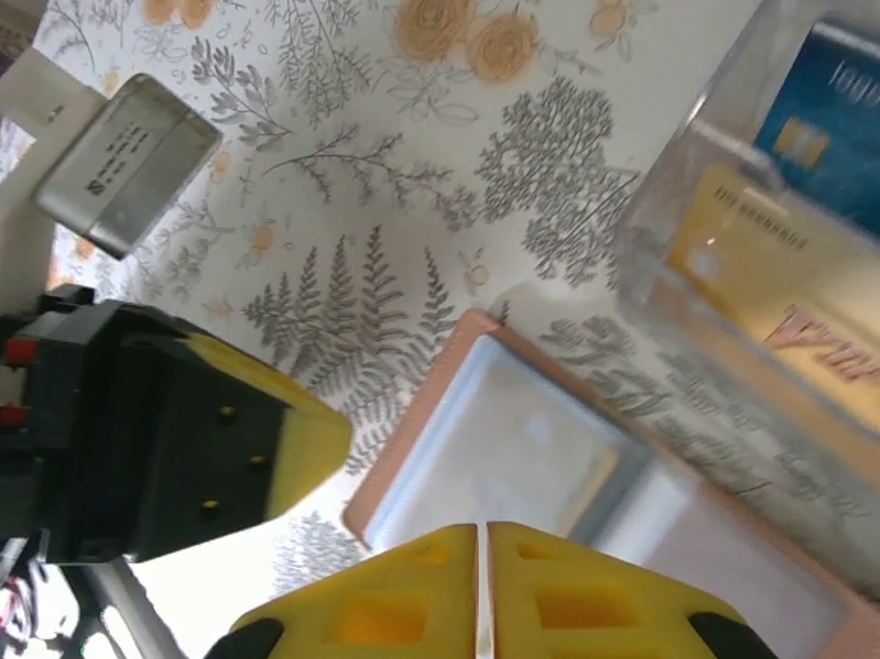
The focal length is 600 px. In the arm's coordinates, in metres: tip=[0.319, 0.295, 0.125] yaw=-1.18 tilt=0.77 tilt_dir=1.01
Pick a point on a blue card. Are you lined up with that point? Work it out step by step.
Blue card: pixel (857, 132)
Where the gripper would land if it went straight down: (645, 487)
Error right in the image ≈ 0.062 m
Error up in the image ≈ 0.083 m
Image right, in the arm's axes = (cos(yaw), sin(yaw)) = (cos(-1.18), sin(-1.18)) = (0.381, -0.925)
Image up, in the arm's axes = (-sin(yaw), cos(yaw)) = (0.925, 0.381)
Move = error right × image right + error up × image up = 0.062 × (0.381, -0.925) + 0.083 × (0.925, 0.381) = (0.100, -0.026) m
New position = tip + move = (0.319, 0.295) + (0.100, -0.026) = (0.419, 0.269) m
Length of the move = √(0.100² + (-0.026)²) = 0.103 m
Lined up (within 0.02 m)? 0.103 ≥ 0.02, so no
